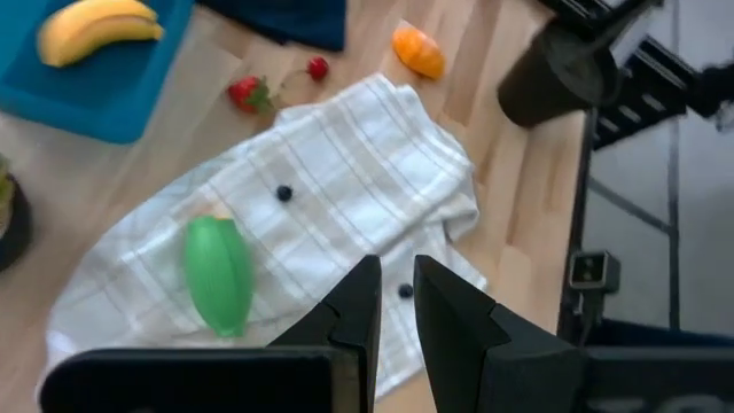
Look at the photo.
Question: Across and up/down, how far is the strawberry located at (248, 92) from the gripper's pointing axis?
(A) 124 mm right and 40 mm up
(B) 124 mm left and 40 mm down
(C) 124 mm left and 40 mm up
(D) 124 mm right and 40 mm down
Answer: C

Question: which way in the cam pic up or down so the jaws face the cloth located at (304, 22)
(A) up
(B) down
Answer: A

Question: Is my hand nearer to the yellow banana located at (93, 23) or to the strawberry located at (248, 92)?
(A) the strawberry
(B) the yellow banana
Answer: A

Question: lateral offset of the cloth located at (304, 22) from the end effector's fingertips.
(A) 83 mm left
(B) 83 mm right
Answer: A

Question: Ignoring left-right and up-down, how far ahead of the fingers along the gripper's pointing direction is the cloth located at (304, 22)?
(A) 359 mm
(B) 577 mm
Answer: A

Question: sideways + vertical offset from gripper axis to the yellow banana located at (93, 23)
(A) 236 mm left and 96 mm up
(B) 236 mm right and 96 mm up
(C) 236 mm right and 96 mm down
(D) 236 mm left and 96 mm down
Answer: A

